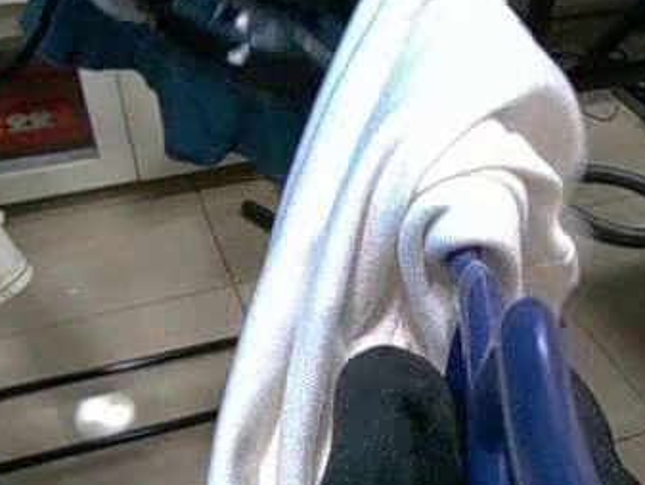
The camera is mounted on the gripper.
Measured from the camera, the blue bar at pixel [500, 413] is 7.5 centimetres away.
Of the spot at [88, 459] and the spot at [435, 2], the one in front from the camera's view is the spot at [435, 2].
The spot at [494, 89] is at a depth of 13.3 centimetres.
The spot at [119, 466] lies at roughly 106.6 centimetres from the camera.
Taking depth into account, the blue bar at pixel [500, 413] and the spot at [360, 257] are 4.7 centimetres apart.
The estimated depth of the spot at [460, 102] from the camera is 13.0 centimetres.
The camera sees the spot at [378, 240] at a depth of 11.8 centimetres.
